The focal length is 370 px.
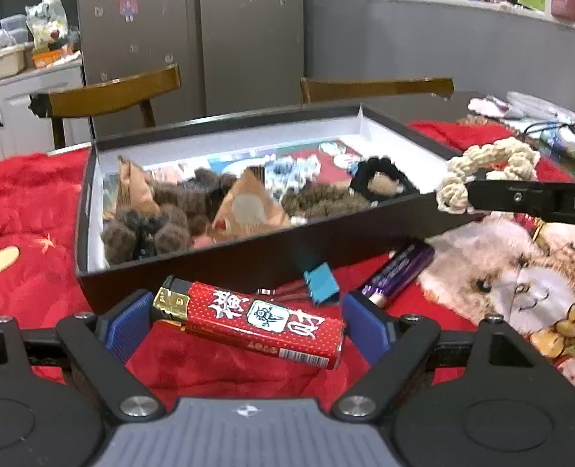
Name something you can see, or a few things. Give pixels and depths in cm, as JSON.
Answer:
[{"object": "black scrunchie", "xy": [383, 182], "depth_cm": 30.3}, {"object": "blanket", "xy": [3, 207], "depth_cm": 29.2}, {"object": "blue binder clip", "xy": [319, 283], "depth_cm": 22.1}, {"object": "purple battery", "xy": [397, 271], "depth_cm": 22.3}, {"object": "red lighter", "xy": [250, 323], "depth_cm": 14.1}, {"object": "black box", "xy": [259, 261], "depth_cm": 20.9}]

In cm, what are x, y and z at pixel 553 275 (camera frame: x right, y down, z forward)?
(20.6, 3.5, 23.0)

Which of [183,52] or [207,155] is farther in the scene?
[183,52]

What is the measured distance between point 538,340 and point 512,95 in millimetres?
757

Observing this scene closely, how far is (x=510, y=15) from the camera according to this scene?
0.746 m

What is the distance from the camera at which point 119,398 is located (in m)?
0.061

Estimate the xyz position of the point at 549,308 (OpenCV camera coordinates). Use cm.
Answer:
(18.1, 5.3, 20.3)

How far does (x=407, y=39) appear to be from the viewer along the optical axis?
1105 millimetres

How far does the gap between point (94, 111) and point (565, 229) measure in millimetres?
1102

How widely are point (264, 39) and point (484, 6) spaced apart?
2.915 ft

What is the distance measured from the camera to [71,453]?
0.043m

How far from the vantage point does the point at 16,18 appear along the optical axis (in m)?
1.242

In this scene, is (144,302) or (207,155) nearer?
(144,302)

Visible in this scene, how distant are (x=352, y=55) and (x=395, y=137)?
45.40 inches

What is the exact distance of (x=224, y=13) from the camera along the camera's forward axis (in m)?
1.228

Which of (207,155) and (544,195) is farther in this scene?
(207,155)

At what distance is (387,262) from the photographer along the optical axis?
0.757 feet

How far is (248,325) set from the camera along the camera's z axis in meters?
0.141
